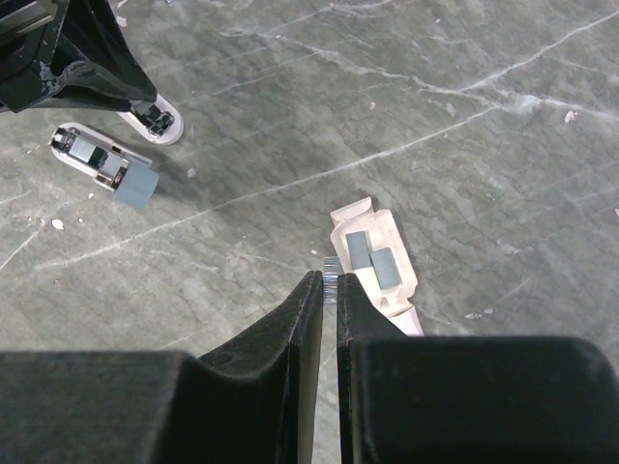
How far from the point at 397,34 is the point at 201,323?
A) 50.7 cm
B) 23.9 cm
B
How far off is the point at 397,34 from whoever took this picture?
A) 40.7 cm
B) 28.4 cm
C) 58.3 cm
B
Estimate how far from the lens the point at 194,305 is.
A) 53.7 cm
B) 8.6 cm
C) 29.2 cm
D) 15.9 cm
C
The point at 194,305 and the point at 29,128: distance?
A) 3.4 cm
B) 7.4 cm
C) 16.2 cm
C
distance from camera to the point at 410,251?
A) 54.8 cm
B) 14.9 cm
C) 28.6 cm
C
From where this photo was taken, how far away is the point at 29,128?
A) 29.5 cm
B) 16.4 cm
A
